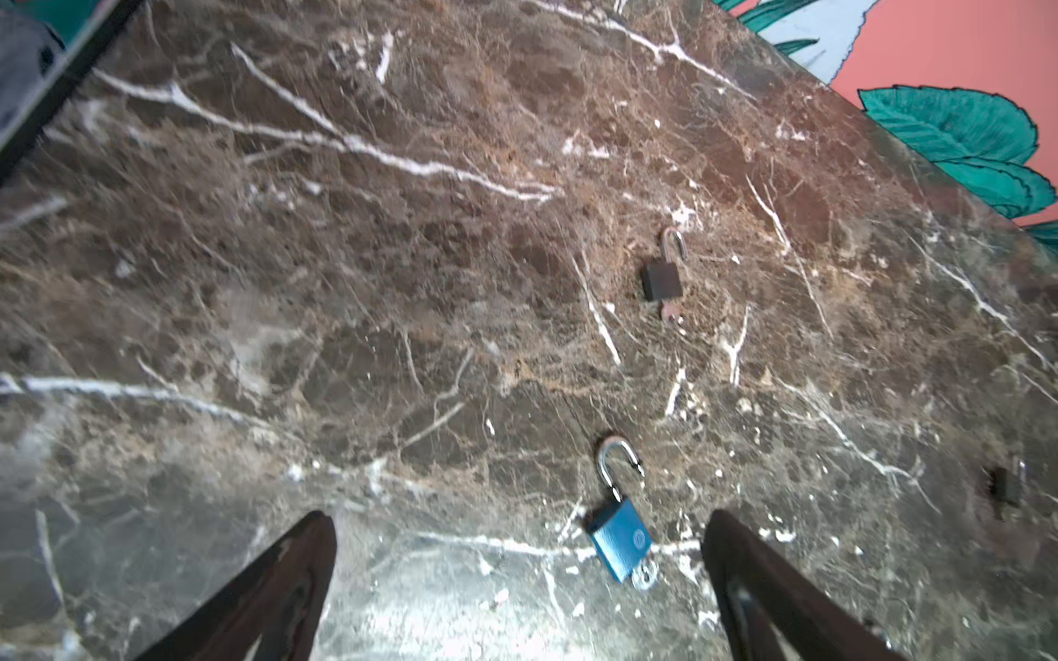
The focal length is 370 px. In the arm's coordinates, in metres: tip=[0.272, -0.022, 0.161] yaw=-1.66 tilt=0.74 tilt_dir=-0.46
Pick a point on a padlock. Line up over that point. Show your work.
Padlock: at (663, 287)
Spot straight below the gripper: (438, 457)
Error right in the image ≈ 0.170 m
Error up in the image ≈ 0.115 m
Image right, in the arm's axes = (cos(yaw), sin(yaw)) = (cos(-1.66), sin(-1.66)) = (-0.089, -0.996)
Image up, in the arm's axes = (-sin(yaw), cos(yaw)) = (0.996, -0.089)
Move = error right × image right + error up × image up = 0.170 × (-0.089, -0.996) + 0.115 × (0.996, -0.089) = (0.099, -0.180) m
Target = tip + move = (0.272, -0.022) + (0.099, -0.180) = (0.371, -0.202) m
Distance to move = √(0.099² + (-0.180)²) = 0.205 m
Lined up before the move (within 0.02 m)? 0.205 ≥ 0.02, so no
